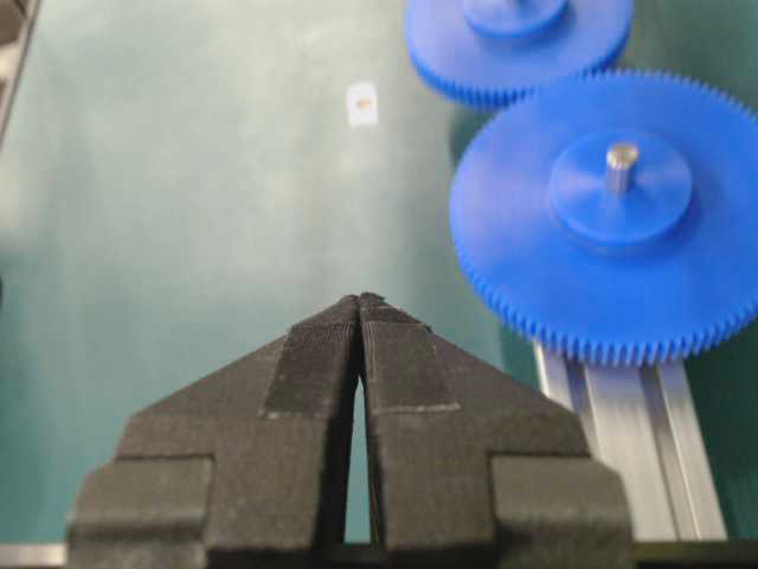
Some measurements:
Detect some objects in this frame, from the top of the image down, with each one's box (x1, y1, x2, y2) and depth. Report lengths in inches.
1. blue plastic gear: [405, 0, 634, 109]; 15.8 in
2. blue plastic gear: [450, 71, 758, 365]; 12.7 in
3. metal peg: [606, 143, 640, 194]; 12.4 in

